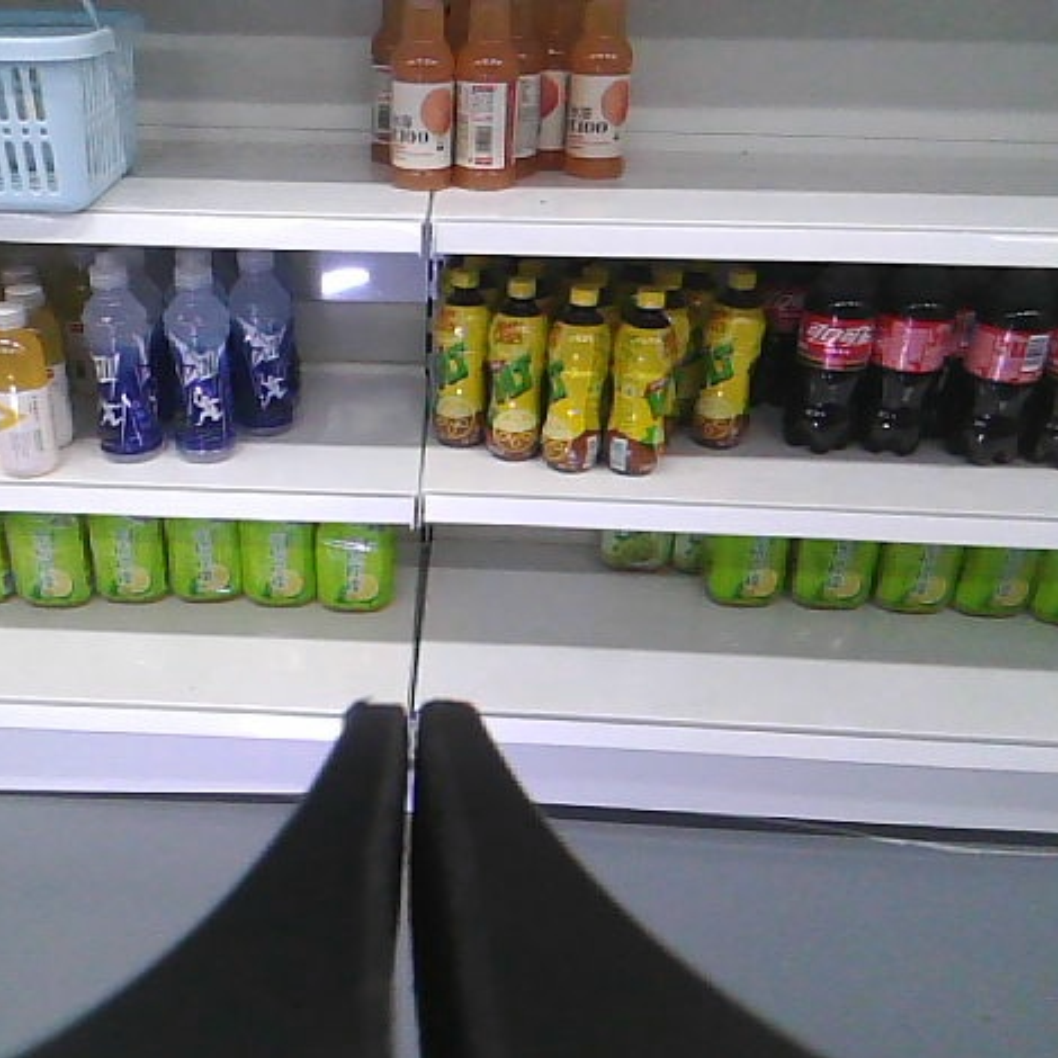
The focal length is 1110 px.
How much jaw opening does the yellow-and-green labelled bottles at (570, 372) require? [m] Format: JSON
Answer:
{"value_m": 0.062}
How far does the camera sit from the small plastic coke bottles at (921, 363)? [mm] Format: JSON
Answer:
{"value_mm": 1227}
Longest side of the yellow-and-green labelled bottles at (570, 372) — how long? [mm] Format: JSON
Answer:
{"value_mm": 207}
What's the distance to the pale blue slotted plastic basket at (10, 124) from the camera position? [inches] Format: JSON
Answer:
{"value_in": 39.2}
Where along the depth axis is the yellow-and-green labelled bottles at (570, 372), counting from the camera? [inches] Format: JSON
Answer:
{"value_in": 46.8}
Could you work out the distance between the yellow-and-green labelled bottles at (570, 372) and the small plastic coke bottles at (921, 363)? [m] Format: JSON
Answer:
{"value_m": 0.390}
